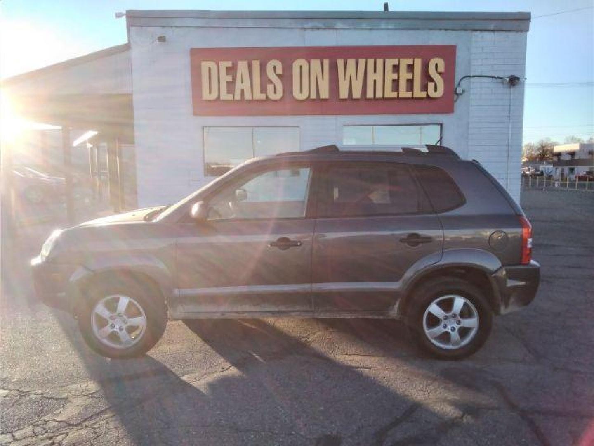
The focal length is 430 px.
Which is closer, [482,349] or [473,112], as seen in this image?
[482,349]

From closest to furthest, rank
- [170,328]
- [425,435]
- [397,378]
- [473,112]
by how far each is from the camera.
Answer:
[425,435] → [397,378] → [170,328] → [473,112]

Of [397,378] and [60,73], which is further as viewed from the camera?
[60,73]

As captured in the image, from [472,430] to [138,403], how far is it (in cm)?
226

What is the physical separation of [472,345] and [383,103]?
6.85m

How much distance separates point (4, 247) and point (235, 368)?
26.8 feet

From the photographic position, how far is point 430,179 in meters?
3.82

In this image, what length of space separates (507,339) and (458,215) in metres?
1.49

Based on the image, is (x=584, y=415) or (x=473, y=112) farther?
(x=473, y=112)

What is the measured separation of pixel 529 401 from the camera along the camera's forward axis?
3092mm

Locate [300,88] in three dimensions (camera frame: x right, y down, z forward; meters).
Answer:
(0.08, -2.91, 9.41)

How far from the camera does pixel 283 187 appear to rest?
4.27 metres

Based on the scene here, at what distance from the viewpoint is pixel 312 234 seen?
365 cm

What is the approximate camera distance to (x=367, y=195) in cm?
382

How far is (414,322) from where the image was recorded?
3.75m

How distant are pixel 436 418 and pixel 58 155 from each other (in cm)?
4242

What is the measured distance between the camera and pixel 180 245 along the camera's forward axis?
367cm

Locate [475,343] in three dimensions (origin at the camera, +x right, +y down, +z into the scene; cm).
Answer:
(154, 104, 374)

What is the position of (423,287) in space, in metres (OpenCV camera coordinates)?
(1.09, 0.55, 3.73)

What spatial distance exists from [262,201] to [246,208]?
190mm

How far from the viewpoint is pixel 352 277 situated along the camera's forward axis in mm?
3713

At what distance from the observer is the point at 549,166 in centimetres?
7650

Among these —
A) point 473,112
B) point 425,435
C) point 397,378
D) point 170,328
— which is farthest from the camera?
point 473,112
